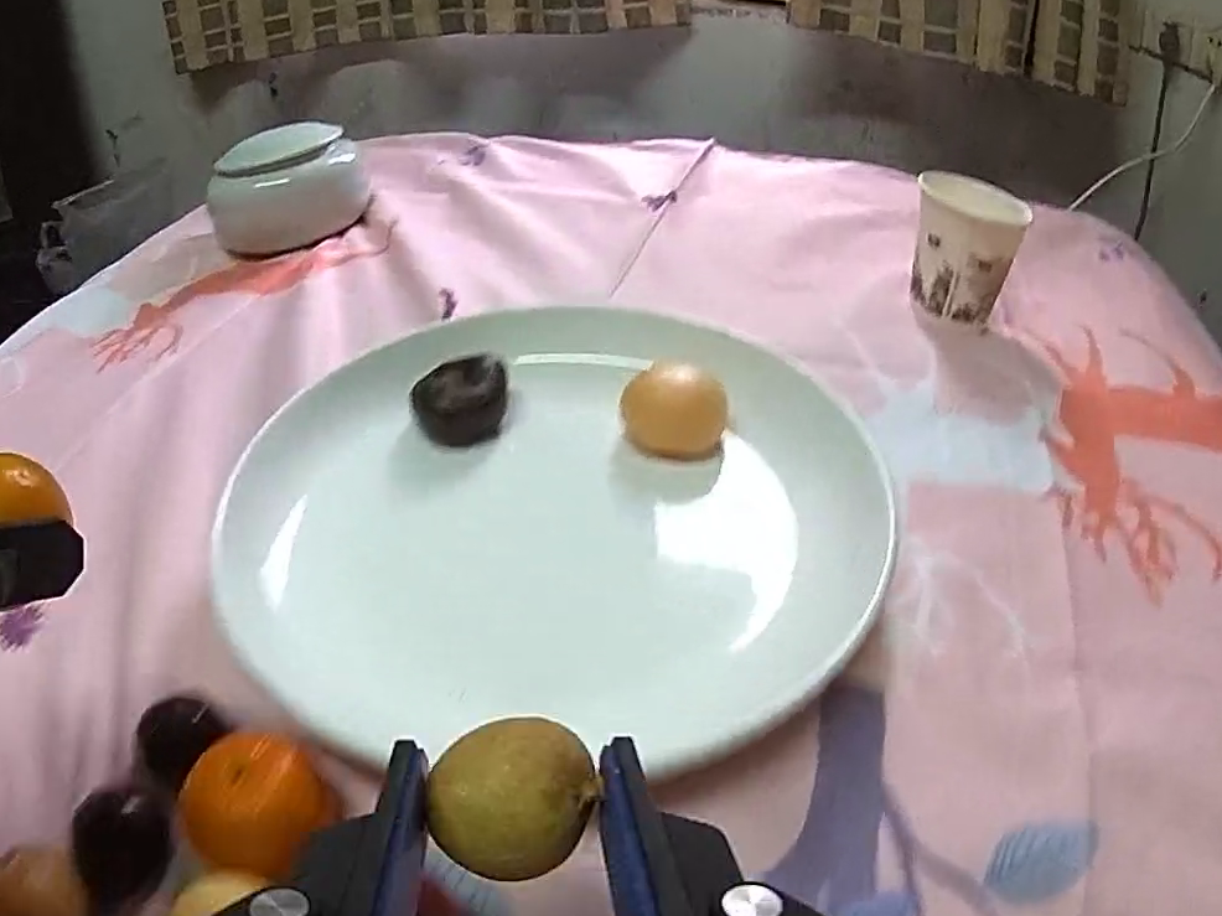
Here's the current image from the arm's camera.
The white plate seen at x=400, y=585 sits 28.5 cm from the camera.
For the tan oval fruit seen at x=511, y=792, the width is 2.5 cm.
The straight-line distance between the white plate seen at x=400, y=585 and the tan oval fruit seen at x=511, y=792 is 18.4 cm.
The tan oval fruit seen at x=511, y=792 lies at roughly 10.9 cm from the camera.
